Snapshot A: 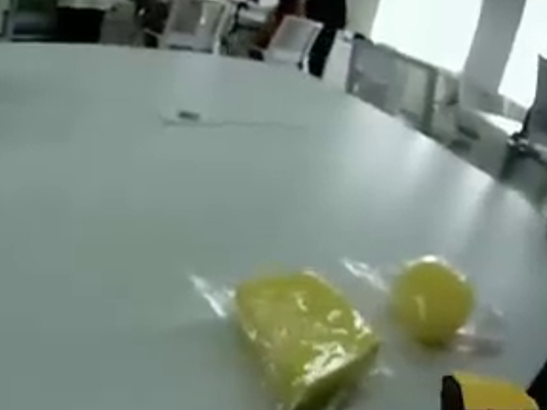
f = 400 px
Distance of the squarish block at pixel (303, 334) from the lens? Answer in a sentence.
The distance between the lens and the squarish block at pixel (303, 334) is 9.5 inches.
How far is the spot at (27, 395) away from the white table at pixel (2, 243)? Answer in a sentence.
The vector from the spot at (27, 395) to the white table at pixel (2, 243) has a length of 5.7 inches.
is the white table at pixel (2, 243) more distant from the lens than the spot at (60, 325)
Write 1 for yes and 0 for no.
1
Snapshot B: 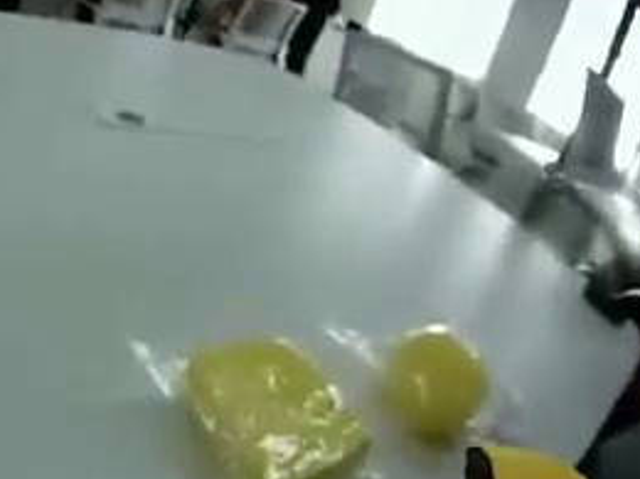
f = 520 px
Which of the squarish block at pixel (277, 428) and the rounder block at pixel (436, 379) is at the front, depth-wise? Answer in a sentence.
Between the squarish block at pixel (277, 428) and the rounder block at pixel (436, 379), the one more in the foreground is the squarish block.
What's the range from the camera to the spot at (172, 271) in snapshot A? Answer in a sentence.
The spot at (172, 271) in snapshot A has a depth from the camera of 12.3 inches.
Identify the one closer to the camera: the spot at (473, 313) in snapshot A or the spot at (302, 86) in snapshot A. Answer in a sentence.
Of the two, the spot at (473, 313) in snapshot A and the spot at (302, 86) in snapshot A, the one nearest the camera is the spot at (473, 313) in snapshot A.
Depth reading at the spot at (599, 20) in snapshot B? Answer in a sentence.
The distance between the lens and the spot at (599, 20) in snapshot B is 160.4 inches.
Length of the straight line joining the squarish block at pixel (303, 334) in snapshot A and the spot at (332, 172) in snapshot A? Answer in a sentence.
A string stretched from the squarish block at pixel (303, 334) in snapshot A to the spot at (332, 172) in snapshot A would measure 15.1 inches.
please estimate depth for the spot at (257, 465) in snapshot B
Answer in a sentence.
The depth at the spot at (257, 465) in snapshot B is 8.6 inches.
